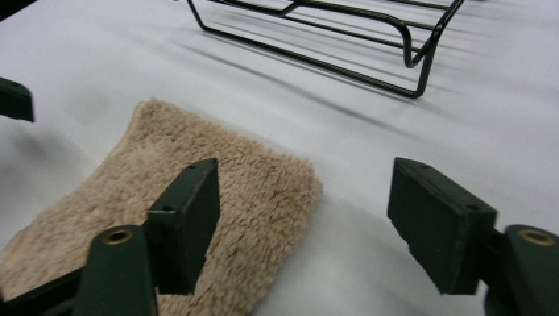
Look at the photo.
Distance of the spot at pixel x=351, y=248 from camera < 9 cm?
nope
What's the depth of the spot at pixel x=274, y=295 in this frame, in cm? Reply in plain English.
Around 12.1 cm.
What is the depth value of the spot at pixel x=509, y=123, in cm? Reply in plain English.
The spot at pixel x=509, y=123 sits about 14.2 cm away.
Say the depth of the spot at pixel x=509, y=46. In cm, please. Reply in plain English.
Roughly 17.0 cm from the viewpoint.
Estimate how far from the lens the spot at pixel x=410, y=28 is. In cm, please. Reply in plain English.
Estimated at 19.9 cm.
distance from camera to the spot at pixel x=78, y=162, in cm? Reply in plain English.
Around 19.6 cm.
